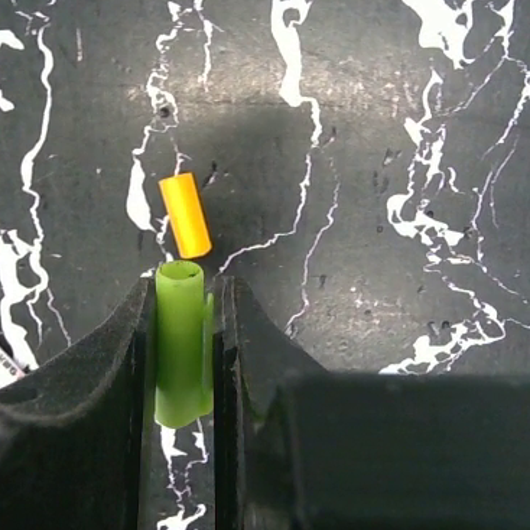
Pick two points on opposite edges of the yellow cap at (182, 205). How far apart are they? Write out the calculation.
Real span ≈ 3.0 cm
Opposite edges: (175, 177), (196, 256)
Span in pixels = sqrt((196 - 175)^2 + (256 - 177)^2) = 82 px
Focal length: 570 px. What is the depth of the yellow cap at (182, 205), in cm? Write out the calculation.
Depth = focal length * real span / span in pixels = 570 * 3.0 / 82 = 20.9 cm
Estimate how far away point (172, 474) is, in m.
0.236
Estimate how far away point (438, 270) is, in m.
0.216
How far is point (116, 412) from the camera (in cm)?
6.6
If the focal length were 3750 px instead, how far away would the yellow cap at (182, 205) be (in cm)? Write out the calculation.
Depth = focal length * real span / span in pixels = 3750 * 3.0 / 82 = 137.2 cm
